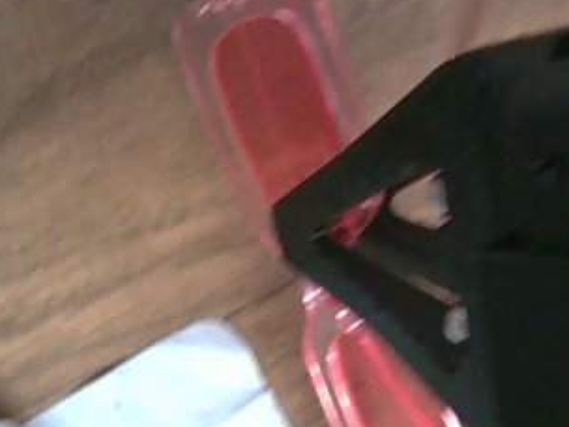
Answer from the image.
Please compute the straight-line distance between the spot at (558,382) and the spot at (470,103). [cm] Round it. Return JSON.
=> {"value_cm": 4}
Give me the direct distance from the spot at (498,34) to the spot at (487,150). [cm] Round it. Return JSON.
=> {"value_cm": 18}
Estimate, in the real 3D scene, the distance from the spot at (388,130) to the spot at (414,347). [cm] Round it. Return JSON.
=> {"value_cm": 4}
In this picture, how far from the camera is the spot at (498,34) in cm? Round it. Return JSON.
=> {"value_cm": 26}
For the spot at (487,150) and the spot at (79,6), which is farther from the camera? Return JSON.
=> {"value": "spot at (79,6)"}
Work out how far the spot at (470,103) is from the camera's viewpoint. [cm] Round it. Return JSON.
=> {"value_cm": 10}
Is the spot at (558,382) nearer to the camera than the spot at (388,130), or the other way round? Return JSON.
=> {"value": "spot at (558,382)"}
